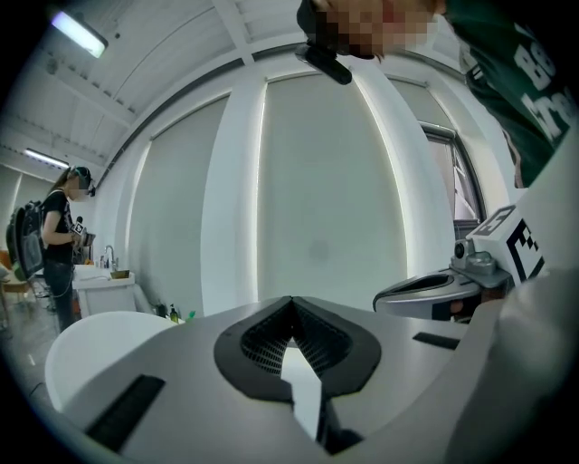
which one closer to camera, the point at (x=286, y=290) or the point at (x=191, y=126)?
The point at (x=286, y=290).
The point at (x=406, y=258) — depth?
Around 22.4 in.
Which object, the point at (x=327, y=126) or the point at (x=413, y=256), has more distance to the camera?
The point at (x=327, y=126).
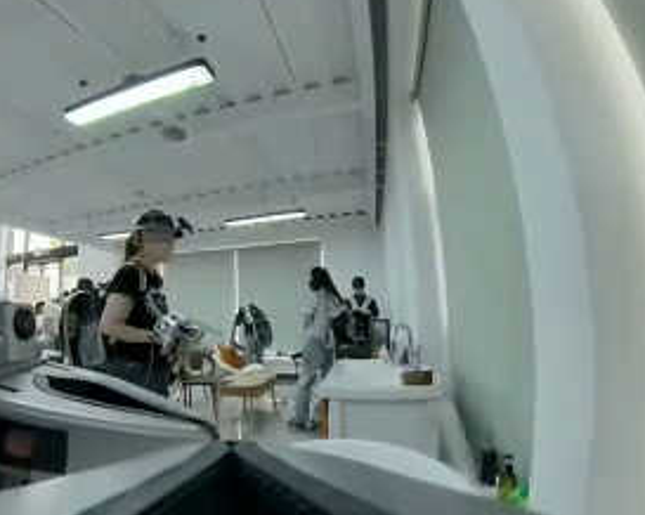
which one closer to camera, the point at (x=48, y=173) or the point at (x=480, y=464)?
The point at (x=480, y=464).
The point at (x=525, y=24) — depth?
Around 22.1 in.
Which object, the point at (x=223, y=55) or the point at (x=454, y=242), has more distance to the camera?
The point at (x=223, y=55).
